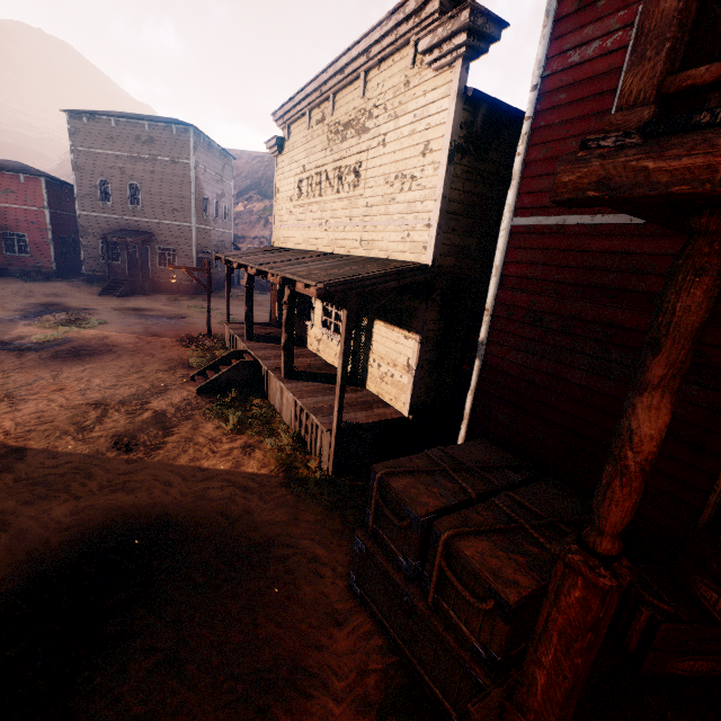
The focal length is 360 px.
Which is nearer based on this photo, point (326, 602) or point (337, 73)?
point (326, 602)

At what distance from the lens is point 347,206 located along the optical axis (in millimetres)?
9656

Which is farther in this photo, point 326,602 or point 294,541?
point 294,541

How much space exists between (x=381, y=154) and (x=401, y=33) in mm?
2108

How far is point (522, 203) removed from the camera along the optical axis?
213 inches

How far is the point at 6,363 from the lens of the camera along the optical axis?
36.2 feet

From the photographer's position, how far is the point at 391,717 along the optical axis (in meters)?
3.52

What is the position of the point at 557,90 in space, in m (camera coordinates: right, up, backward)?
(2.67, 3.67, -4.90)

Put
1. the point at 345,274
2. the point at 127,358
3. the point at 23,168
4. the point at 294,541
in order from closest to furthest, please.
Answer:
the point at 294,541 < the point at 345,274 < the point at 127,358 < the point at 23,168

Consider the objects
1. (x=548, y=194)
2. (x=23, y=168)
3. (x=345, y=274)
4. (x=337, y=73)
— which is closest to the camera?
(x=548, y=194)

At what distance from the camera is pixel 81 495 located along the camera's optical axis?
19.6 feet

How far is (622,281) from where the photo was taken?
171 inches

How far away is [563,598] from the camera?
2309 mm

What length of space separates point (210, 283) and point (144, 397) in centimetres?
708

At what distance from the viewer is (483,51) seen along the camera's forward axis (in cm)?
600

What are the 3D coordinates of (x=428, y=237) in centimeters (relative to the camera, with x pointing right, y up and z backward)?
(133, 241, -704)

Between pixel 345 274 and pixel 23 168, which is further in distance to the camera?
pixel 23 168

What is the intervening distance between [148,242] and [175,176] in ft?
16.3

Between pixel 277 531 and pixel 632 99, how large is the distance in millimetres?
6134

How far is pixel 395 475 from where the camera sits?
4.33 metres

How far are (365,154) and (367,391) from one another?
228 inches

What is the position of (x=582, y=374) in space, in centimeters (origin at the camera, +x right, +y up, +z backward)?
(297, -19, -481)

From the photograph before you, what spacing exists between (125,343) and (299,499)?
11772 mm
